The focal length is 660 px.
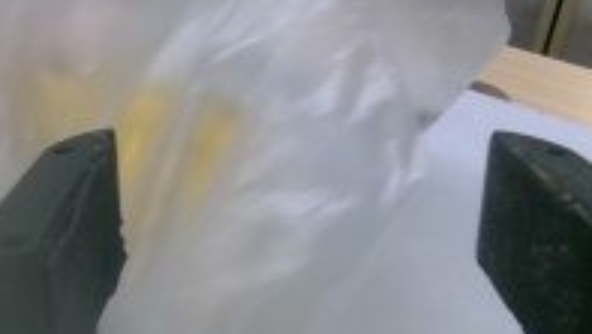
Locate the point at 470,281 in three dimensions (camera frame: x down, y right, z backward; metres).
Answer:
(0.054, 0.082, -0.321)

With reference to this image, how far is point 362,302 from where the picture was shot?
30.6 centimetres

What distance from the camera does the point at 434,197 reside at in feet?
1.193

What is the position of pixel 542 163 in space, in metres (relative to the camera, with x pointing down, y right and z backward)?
(-0.001, 0.033, -0.091)

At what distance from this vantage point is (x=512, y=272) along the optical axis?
0.096 metres

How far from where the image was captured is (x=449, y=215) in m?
0.353

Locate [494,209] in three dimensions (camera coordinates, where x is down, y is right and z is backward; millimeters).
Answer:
(6, 29, -100)

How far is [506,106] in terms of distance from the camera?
17.42 inches

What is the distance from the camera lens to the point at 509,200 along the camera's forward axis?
9.5 cm

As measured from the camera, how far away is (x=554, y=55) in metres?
1.591

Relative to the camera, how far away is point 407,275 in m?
0.320

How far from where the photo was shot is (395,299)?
12.13 inches
